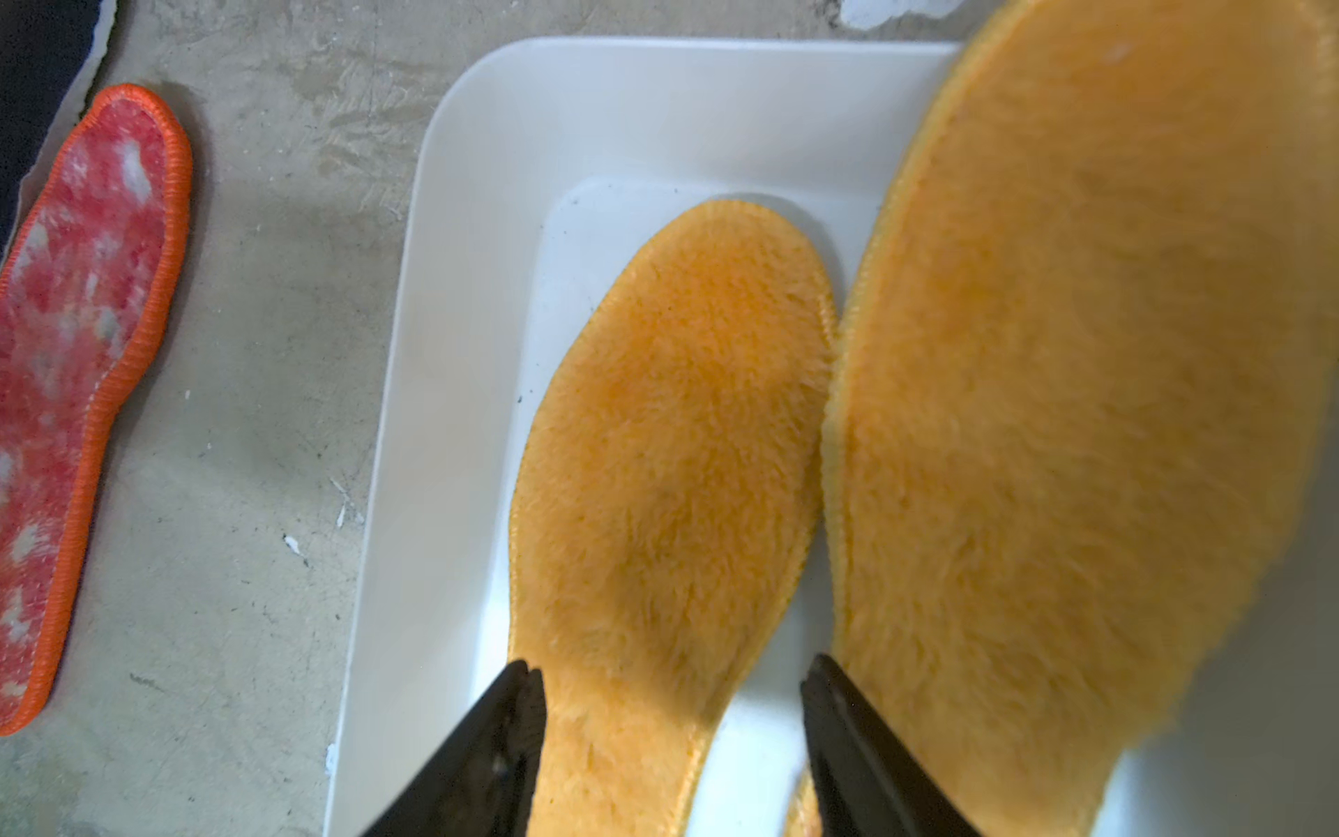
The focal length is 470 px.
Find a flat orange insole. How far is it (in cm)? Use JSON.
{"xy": [675, 436], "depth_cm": 11.8}
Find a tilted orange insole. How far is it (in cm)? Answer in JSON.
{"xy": [1086, 361], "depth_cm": 8.7}
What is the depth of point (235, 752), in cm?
16.6
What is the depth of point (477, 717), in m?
0.077
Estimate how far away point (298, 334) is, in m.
0.162
